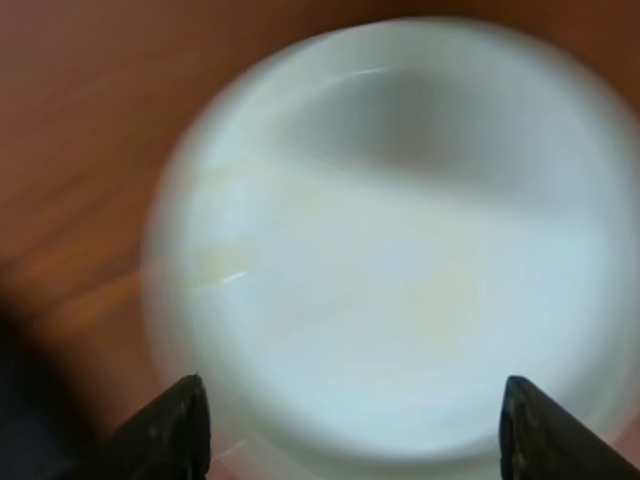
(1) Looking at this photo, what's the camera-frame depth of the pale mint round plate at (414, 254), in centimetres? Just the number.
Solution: 22
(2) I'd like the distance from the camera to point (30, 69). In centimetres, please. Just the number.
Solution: 28
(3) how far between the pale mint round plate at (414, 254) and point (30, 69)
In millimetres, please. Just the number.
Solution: 214
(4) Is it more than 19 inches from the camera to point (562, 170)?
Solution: No.
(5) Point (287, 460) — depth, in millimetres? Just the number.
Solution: 230
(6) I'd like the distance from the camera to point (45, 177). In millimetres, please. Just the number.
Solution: 271
